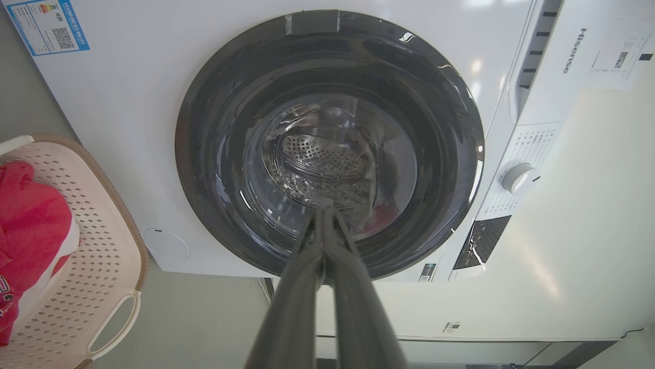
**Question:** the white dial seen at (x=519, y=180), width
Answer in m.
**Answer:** About 0.053 meters

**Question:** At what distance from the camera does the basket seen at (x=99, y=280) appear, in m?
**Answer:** About 0.400 meters

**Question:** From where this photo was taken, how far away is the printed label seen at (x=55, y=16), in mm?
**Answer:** About 305 millimeters

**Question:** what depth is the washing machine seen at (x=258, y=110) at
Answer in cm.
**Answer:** About 36.4 centimeters

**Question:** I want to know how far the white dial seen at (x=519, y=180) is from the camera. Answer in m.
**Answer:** About 0.411 meters

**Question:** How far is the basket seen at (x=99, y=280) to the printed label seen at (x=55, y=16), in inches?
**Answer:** About 15.8 inches

